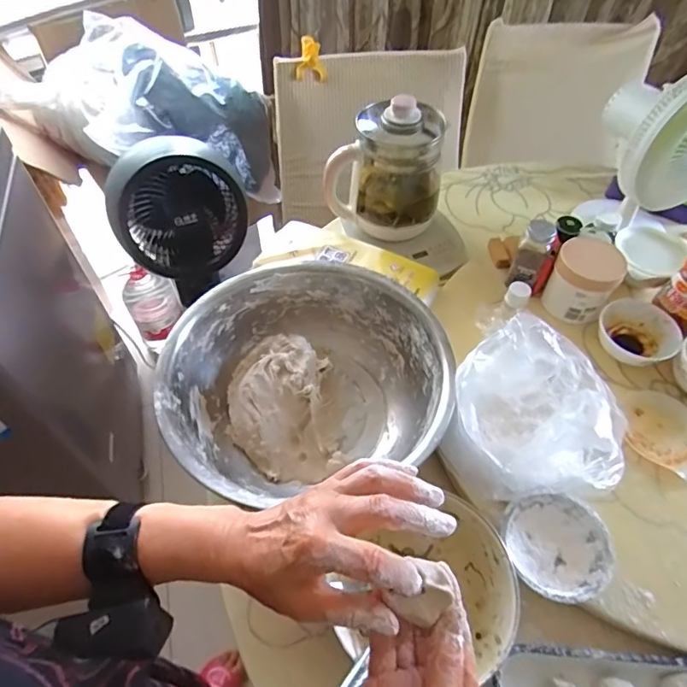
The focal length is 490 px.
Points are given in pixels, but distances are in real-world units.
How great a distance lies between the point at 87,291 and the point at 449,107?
116.9 centimetres

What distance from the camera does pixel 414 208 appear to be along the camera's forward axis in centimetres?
86.8

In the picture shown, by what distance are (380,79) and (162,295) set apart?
3.218ft

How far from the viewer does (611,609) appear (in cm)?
54.9

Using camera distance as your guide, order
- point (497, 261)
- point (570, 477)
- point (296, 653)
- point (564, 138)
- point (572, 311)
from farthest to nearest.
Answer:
point (564, 138)
point (497, 261)
point (572, 311)
point (296, 653)
point (570, 477)

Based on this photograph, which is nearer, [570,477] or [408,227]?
[570,477]

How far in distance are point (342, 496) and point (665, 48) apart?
1879mm

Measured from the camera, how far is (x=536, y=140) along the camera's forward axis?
146.8cm

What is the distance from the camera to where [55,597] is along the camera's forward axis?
34.3 cm

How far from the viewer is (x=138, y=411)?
1.65 m

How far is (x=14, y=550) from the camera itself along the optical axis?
1.087 ft

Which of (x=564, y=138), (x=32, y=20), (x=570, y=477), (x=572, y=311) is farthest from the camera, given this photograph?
(x=564, y=138)

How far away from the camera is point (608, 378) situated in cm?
73.4

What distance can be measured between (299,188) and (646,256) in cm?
81.8

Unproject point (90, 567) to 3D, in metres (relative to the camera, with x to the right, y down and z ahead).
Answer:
(-0.171, 0.152, 0.334)

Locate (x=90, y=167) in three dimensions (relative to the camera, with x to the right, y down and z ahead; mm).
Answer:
(-609, -424, 1186)

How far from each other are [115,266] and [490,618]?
178.9 centimetres

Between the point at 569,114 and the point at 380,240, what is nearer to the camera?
the point at 380,240

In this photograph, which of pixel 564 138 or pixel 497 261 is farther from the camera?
pixel 564 138

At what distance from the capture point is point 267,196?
1311 millimetres

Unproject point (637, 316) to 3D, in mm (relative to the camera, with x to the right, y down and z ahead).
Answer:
(456, -42, 767)

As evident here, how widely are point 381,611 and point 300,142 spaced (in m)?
1.16

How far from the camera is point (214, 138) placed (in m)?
1.18
